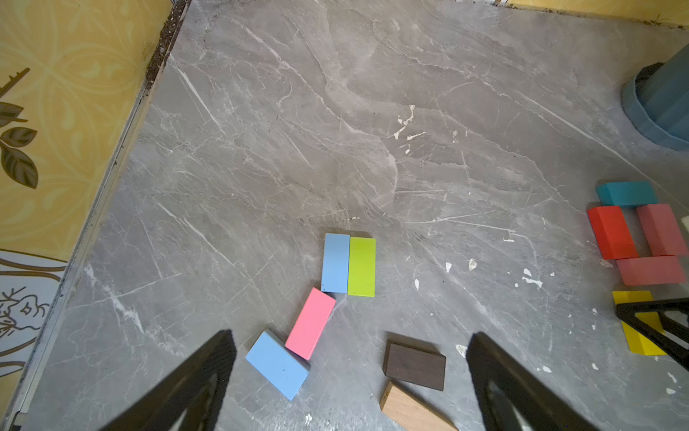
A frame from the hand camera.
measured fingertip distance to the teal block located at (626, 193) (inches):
16.6
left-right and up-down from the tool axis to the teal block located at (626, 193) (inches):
right: 14.1 and down: 1.4
